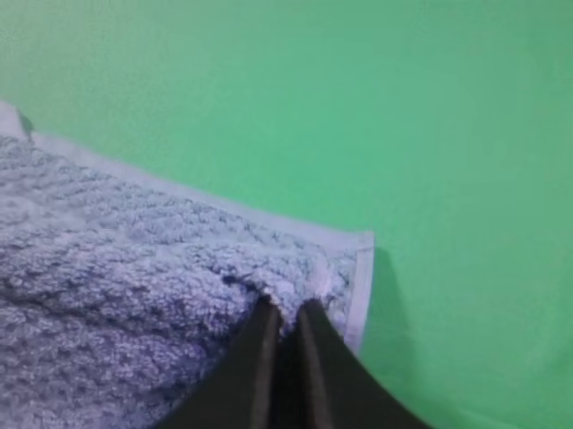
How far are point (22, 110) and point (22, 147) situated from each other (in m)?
0.027

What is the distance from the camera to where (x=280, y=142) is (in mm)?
224

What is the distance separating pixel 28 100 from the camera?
221 mm

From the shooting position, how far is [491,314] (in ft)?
0.702

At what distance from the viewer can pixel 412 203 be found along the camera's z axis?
0.730 feet

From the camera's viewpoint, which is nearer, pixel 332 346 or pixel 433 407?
pixel 332 346

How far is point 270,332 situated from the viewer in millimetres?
98

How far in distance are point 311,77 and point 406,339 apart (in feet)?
0.458

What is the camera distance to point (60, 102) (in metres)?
0.222

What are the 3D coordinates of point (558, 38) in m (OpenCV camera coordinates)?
(0.152, -0.092, 0.248)

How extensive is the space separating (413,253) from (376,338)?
4.5cm

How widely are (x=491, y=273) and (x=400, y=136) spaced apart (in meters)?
0.082

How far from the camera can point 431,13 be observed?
0.246m

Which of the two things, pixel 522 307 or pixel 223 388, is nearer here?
pixel 223 388

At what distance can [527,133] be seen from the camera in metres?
0.235

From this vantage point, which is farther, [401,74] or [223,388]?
[401,74]

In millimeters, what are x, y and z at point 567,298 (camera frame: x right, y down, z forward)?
(138, 46, 218)

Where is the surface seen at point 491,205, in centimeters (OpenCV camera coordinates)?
(10.4, 0.1, 22.5)

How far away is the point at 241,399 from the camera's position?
0.073 m

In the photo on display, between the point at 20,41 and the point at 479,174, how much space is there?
0.244m

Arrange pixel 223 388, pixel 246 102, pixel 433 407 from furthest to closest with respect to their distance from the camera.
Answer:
pixel 246 102 → pixel 433 407 → pixel 223 388

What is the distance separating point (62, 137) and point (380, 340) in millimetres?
181

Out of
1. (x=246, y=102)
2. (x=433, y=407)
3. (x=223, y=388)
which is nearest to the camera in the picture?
(x=223, y=388)
